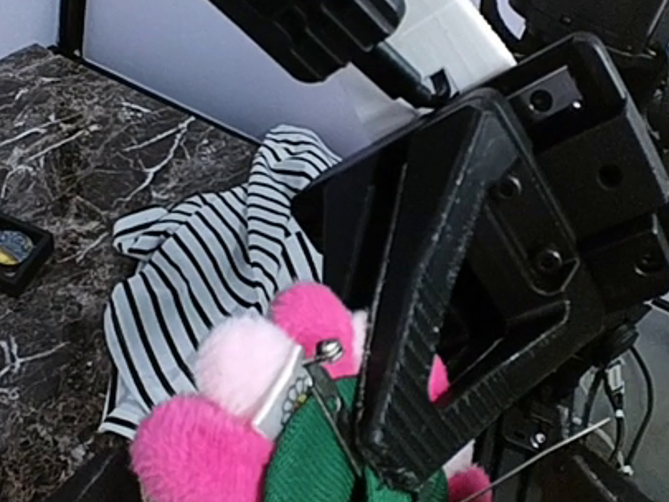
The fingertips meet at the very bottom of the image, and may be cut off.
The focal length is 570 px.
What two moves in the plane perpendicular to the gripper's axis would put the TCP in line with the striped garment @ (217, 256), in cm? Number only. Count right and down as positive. [-9.2, 16.4]
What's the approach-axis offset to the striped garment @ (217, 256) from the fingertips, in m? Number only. 0.348
